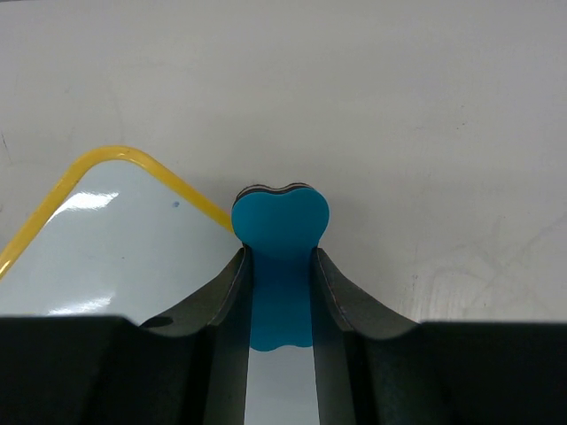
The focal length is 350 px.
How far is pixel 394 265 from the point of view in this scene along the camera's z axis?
0.243 m

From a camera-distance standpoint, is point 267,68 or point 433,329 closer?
point 433,329

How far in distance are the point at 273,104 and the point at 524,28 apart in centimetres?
19.6

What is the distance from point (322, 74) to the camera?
288 mm

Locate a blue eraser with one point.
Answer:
(280, 226)

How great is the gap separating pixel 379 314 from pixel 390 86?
23.6 centimetres

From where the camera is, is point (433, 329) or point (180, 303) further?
point (180, 303)

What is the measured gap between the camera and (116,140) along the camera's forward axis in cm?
33.2

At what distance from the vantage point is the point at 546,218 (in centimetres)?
22.4

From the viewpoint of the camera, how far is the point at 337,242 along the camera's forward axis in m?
0.257

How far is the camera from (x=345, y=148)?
0.270 meters

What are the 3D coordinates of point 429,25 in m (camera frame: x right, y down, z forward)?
(0.115, -0.152, 0.272)

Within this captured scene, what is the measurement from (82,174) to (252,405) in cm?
26.3

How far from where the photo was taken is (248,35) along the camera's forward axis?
1.031 feet

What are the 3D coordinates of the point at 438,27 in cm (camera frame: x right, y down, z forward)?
(12.1, -14.9, 26.9)

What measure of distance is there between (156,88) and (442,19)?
10.13 inches

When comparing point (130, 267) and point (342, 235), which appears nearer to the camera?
point (342, 235)

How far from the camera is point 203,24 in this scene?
13.02 inches

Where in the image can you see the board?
[115, 249]
